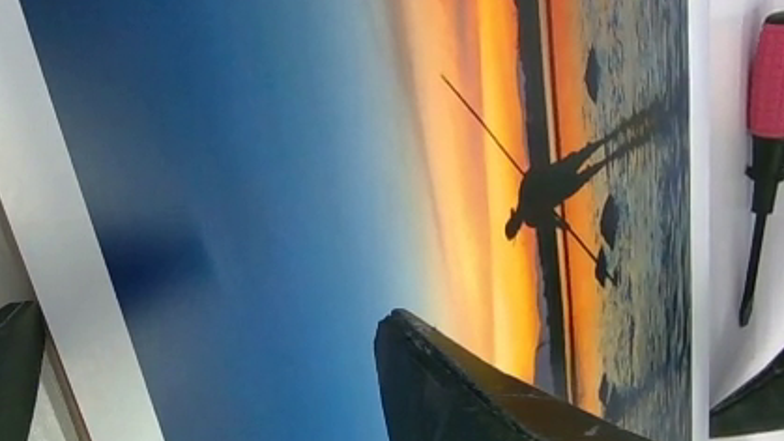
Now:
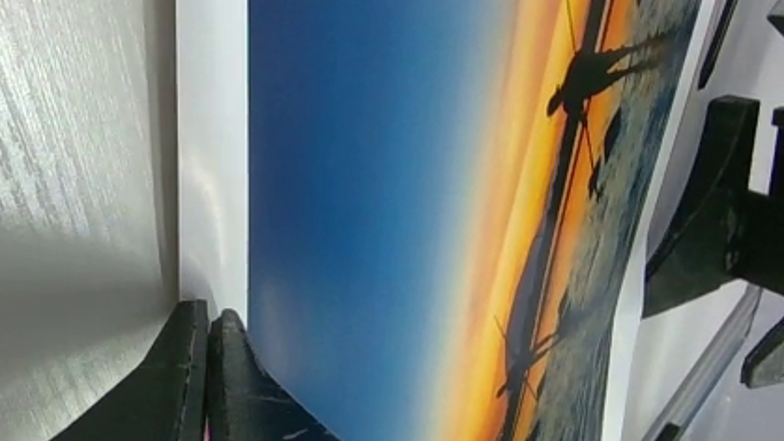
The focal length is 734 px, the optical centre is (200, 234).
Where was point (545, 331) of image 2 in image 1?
out of view
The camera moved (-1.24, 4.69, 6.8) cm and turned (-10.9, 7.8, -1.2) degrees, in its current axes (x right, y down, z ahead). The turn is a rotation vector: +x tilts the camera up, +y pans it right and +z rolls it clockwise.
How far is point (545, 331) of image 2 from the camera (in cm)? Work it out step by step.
Same point in image 1: out of view, so can't triangulate
Depth by eye: about 29.3 cm
